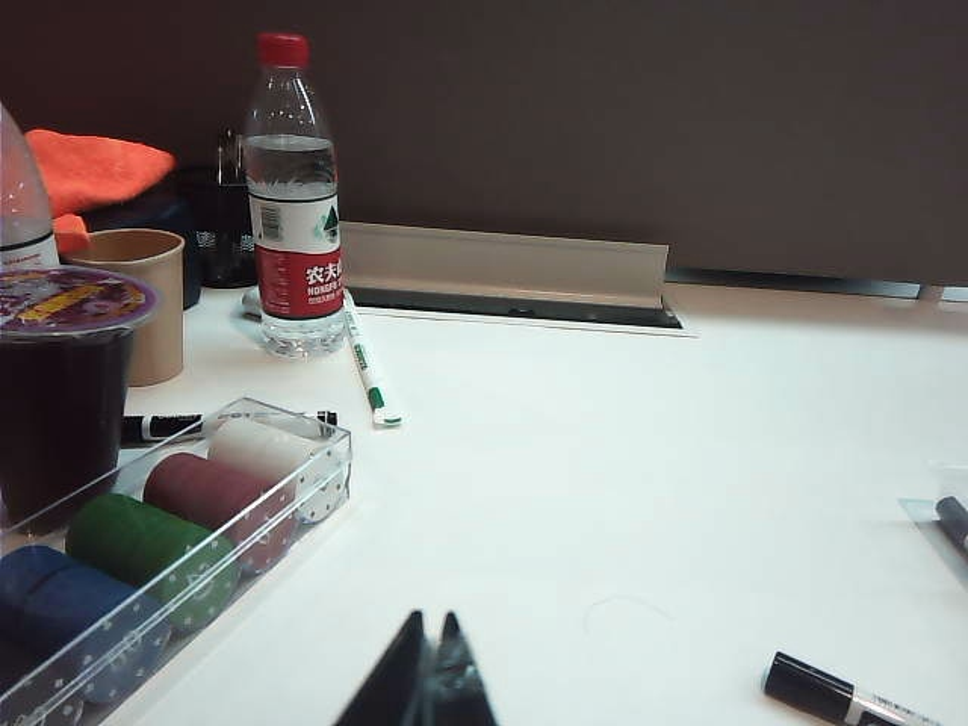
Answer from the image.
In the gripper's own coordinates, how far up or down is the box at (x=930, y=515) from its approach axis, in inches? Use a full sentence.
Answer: The up/down move of the end effector in its own frame that lines it up with the box at (x=930, y=515) is 7.8 in down.
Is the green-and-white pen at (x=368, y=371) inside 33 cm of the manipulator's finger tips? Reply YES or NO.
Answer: NO
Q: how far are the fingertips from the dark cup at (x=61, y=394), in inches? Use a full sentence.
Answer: The gap between the jaw tips and the dark cup at (x=61, y=394) is about 11.0 in.
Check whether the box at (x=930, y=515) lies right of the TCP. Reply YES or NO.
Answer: YES
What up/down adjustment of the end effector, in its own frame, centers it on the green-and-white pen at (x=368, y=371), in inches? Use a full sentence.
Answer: In the gripper's frame, the vertical correction needed to align with the green-and-white pen at (x=368, y=371) is 6.8 in down.
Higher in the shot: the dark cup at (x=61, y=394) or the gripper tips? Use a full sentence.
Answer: The dark cup at (x=61, y=394) is higher in the shot.
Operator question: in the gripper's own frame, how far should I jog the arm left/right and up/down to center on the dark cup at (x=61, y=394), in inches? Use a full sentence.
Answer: The in-plane displacement from the gripper axis to the dark cup at (x=61, y=394) amounts to 7.3 in left and 3.1 in down.
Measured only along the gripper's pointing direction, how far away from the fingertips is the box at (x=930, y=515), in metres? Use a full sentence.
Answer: Moving straight along its axis, the tool tip reaches the level of the box at (x=930, y=515) after 0.254 m.
